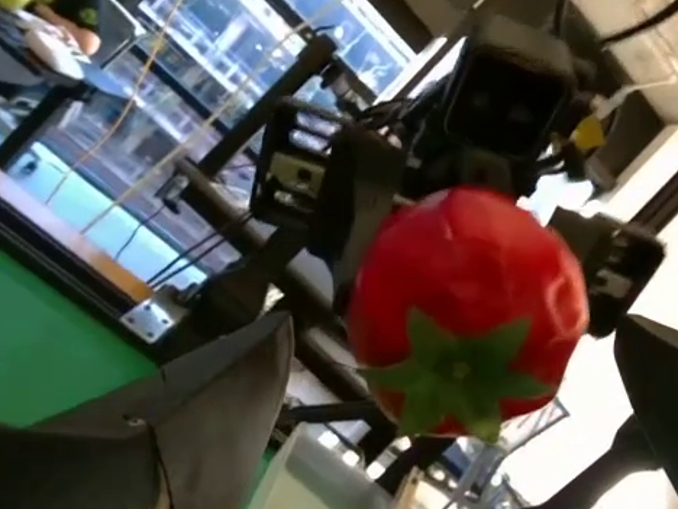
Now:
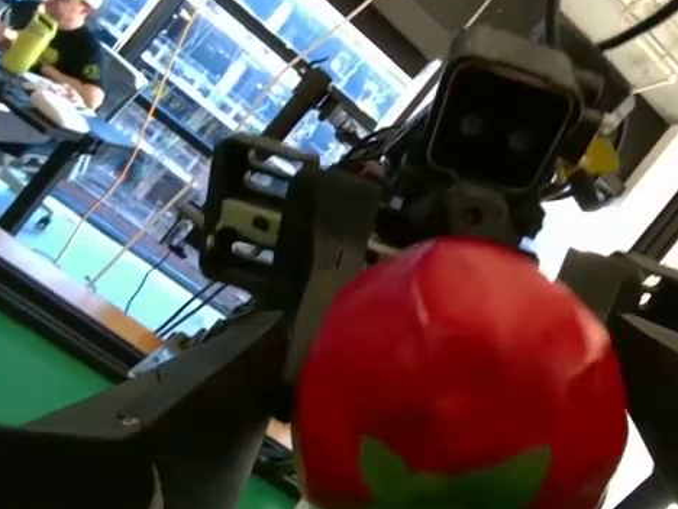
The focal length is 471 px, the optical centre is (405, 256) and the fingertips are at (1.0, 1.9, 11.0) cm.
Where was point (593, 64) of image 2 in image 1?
[590, 54]
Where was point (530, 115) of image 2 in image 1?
[531, 95]
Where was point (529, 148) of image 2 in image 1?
[528, 121]
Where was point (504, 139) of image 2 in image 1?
[508, 113]
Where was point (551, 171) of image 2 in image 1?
[546, 143]
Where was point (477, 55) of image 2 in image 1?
[493, 44]
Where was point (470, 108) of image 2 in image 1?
[481, 87]
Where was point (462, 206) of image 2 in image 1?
[473, 167]
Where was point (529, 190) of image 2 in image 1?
[527, 159]
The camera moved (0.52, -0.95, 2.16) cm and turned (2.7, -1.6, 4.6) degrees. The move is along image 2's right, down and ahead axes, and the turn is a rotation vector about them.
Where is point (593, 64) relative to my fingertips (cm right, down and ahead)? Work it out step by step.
Match in image 1: (590, 54)
Lens distortion: small
Corrected for the turn = (590, 54) rotated by (-2.7, 1.6, -4.6) degrees = (586, 63)
Parallax in x = 586 - 593 = -7 px, too small to triangulate
Depth ~ 21.7 cm
Right of the camera ~ 8.7 cm
Down from the camera ~ -9.0 cm
From the fingertips = (right, down, depth) - fingertips = (8.7, -9.0, 21.7) - (1.0, 1.9, 11.0) = (7.7, -10.9, 10.7) cm
Between the fingers? no
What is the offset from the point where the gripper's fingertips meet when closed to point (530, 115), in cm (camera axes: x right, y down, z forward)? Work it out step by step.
Match in image 1: (531, 95)
Lens distortion: small
Corrected for the turn = (531, 95) rotated by (-2.7, 1.6, -4.6) degrees = (531, 108)
Parallax in y = 108 - 115 = -7 px, too small to triangulate
Depth ~ 16.4 cm
Right of the camera = (x - centre x) * depth / focal length = (530 - 405) * 16.4 / 471 = 4.4 cm
Down from the camera = (y - centre y) * depth / focal length = (115 - 256) * 16.4 / 471 = -4.9 cm
From the fingertips = (right, down, depth) - fingertips = (4.4, -4.9, 16.4) - (1.0, 1.9, 11.0) = (3.4, -6.8, 5.4) cm
Between the fingers? no
